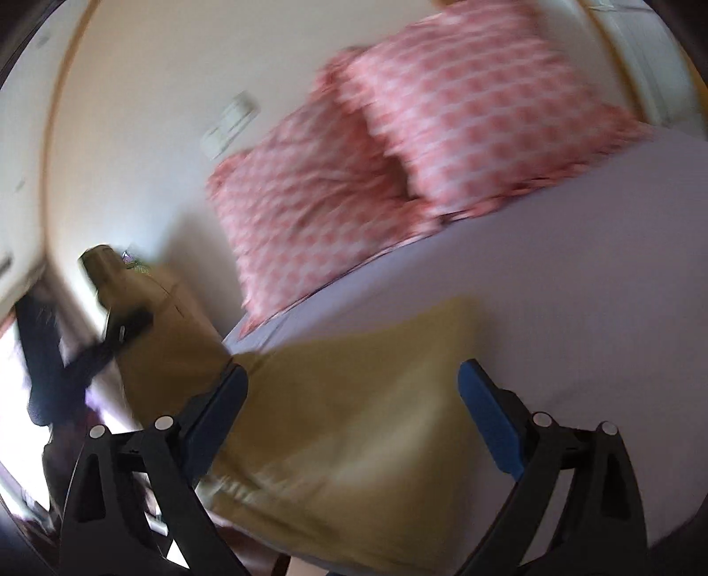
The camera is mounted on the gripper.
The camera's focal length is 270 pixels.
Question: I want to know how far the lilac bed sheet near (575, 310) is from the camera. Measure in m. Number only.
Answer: 0.142

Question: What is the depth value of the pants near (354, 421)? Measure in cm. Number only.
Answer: 19.5

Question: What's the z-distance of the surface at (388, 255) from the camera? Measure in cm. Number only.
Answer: 45.6

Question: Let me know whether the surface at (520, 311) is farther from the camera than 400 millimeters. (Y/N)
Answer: N

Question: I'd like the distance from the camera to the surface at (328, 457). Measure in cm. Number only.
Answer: 17.7

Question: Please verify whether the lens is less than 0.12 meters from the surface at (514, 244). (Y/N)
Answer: N

